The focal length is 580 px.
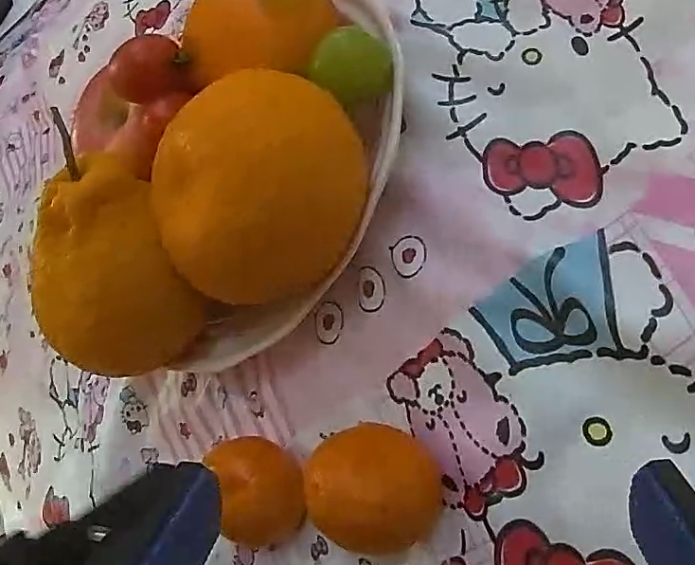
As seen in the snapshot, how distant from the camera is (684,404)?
144 mm

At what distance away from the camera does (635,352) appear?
15.5cm

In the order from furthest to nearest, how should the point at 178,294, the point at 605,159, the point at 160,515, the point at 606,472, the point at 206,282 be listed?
1. the point at 178,294
2. the point at 206,282
3. the point at 605,159
4. the point at 606,472
5. the point at 160,515

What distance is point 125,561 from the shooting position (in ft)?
0.27

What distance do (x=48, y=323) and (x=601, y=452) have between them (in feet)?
0.70

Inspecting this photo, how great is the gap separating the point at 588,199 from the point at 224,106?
0.403ft

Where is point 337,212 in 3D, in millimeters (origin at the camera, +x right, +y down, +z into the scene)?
(-3, -23, 190)

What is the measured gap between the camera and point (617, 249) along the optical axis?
0.546ft

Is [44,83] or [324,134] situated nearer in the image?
[324,134]

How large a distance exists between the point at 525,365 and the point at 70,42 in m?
0.51

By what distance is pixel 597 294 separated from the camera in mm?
167

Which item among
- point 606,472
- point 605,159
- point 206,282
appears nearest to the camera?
point 606,472

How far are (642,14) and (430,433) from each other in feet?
0.55

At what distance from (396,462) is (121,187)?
0.14 m

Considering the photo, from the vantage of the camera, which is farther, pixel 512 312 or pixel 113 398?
pixel 113 398

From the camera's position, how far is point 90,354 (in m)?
0.22

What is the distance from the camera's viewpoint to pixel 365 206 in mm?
203

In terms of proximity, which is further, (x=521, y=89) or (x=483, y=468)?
(x=521, y=89)

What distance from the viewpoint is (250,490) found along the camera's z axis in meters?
0.21

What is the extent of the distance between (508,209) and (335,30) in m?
0.10

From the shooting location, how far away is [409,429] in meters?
0.20

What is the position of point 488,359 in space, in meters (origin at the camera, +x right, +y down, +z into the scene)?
(0.046, 0.025, 0.187)

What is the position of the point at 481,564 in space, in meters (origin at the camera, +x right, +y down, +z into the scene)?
(0.042, 0.093, 0.173)
